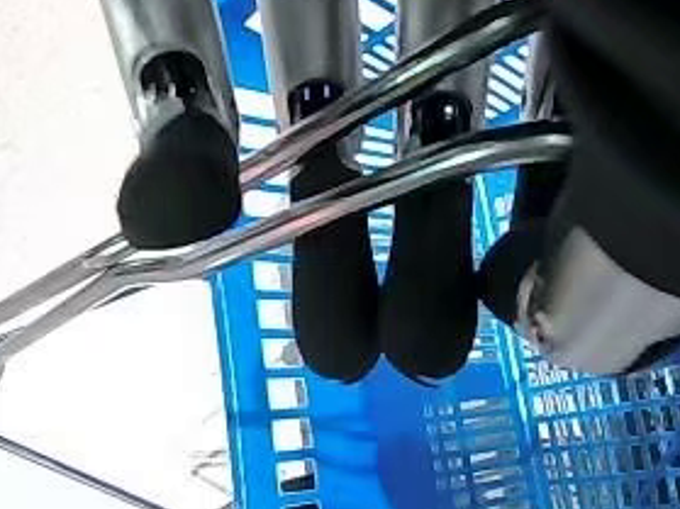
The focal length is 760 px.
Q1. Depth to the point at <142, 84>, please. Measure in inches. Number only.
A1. 4.8

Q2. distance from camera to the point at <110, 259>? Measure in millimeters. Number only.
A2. 140

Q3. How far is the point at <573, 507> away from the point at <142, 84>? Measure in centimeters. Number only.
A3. 42.8

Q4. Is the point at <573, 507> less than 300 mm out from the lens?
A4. no

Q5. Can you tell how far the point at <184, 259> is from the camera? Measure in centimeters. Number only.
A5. 13.0

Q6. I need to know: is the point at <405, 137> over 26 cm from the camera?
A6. no

